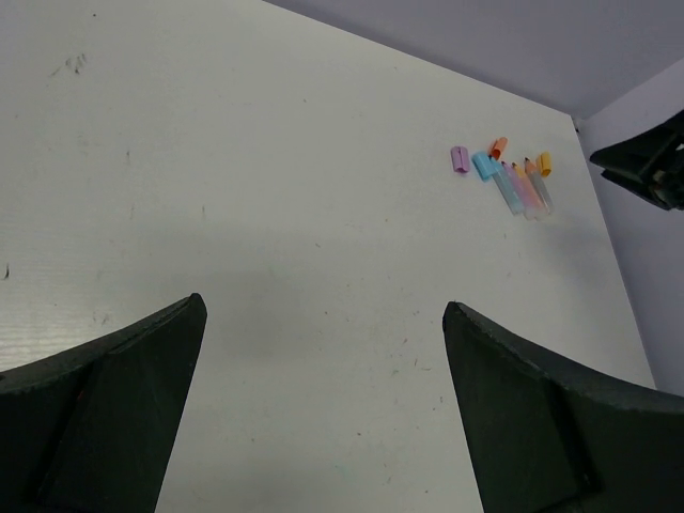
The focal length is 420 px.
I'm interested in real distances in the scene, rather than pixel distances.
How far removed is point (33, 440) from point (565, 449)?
88mm

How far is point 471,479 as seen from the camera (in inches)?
18.37

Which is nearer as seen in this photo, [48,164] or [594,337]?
[48,164]

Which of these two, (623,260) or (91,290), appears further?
(623,260)

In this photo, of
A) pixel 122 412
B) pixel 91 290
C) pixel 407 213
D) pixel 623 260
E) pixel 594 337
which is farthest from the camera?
pixel 623 260

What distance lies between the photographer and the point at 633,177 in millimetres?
457

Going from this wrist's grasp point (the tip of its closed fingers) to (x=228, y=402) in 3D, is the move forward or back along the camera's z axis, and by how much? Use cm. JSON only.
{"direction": "forward", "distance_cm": 22.3}

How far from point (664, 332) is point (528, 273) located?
32.4 centimetres

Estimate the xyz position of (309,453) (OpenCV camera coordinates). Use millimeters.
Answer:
(-29, 183, 391)

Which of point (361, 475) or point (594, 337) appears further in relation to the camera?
point (594, 337)

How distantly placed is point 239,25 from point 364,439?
504 millimetres

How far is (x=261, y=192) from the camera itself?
1.490ft

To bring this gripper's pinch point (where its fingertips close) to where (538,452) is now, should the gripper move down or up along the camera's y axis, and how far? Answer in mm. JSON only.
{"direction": "down", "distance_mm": 19}

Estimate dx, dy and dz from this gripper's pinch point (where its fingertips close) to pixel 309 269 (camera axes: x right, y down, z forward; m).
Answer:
(-0.028, -0.006, 0.303)

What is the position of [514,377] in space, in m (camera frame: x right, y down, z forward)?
(0.037, 0.025, 0.089)

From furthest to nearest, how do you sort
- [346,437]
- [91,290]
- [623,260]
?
[623,260] > [346,437] > [91,290]

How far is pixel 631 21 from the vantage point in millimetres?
646

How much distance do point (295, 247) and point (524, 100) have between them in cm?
58.6

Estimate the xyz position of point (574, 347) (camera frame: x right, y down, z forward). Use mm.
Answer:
(352, 133, 624)

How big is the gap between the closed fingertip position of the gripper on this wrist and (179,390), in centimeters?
5.4

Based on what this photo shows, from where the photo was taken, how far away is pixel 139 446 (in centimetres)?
10.3

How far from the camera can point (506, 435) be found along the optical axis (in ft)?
0.308

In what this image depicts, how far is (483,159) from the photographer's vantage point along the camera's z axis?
2.090 feet

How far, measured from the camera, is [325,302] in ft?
1.471

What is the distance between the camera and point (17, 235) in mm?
335

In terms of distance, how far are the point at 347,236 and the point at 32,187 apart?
12.03 inches

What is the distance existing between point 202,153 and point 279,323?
194 millimetres
